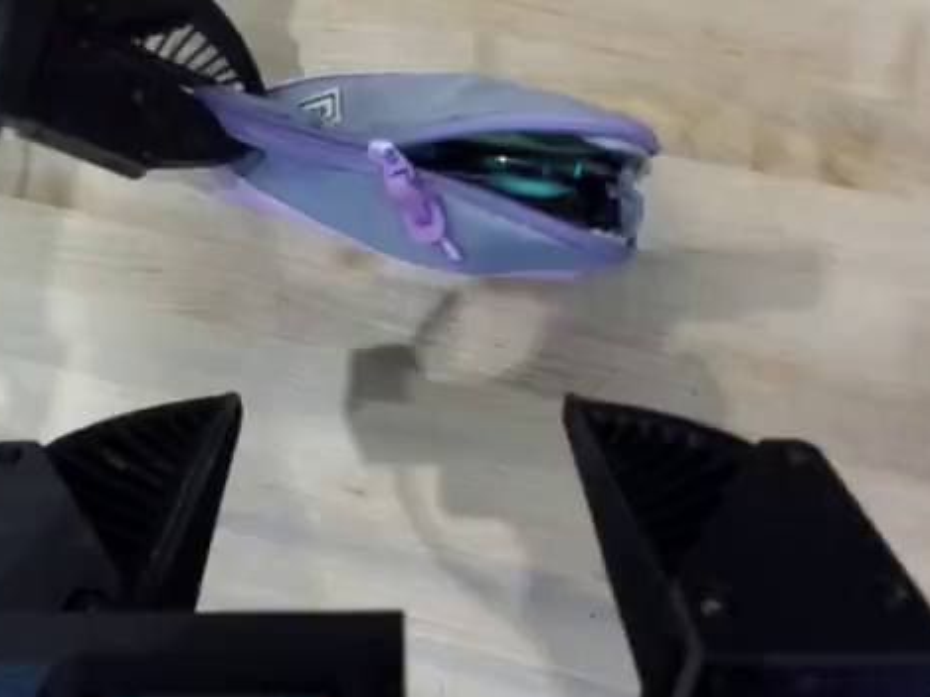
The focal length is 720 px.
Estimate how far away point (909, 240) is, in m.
0.361
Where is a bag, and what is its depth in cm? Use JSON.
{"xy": [386, 147], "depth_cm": 29.5}
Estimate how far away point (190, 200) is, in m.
0.410
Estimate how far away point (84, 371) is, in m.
0.424
